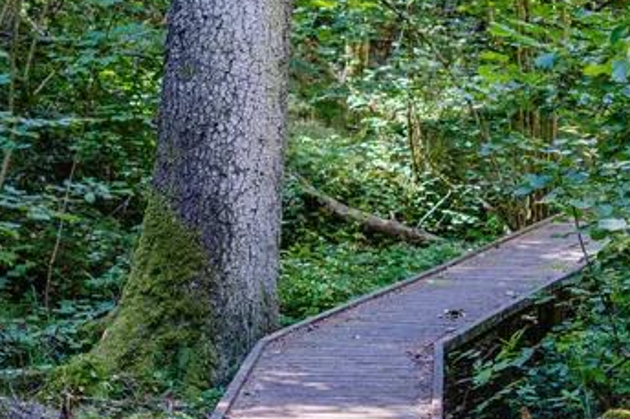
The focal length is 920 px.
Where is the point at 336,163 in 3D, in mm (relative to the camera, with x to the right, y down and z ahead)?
(349, -743, 14992)

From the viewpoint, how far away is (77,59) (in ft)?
30.3

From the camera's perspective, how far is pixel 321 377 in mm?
6706

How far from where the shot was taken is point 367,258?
12.2m

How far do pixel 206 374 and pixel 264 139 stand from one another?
2.04 m

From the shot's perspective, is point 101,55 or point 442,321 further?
point 101,55

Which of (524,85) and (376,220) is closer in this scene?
(524,85)

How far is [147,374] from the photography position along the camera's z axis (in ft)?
23.7

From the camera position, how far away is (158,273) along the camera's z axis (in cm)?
766

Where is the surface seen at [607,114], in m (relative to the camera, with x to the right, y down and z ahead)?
(1.92, -0.63, 5.97)

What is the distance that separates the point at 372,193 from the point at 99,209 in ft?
14.4

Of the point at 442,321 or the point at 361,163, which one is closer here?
the point at 442,321

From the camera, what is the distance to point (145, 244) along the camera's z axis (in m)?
7.83

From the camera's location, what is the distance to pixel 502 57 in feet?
20.6

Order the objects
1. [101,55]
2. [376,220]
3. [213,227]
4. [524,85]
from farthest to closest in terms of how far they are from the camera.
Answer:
[376,220], [101,55], [213,227], [524,85]

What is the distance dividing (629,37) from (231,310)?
13.6 feet

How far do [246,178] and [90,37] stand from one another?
3.03m

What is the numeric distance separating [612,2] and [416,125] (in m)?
3.66

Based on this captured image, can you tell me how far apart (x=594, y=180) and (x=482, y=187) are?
9038mm

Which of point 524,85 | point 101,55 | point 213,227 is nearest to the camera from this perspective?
point 524,85

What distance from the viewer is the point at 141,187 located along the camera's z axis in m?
11.0

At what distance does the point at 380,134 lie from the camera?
52.8 feet

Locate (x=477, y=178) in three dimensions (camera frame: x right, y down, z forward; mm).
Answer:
(2654, -510, 14913)
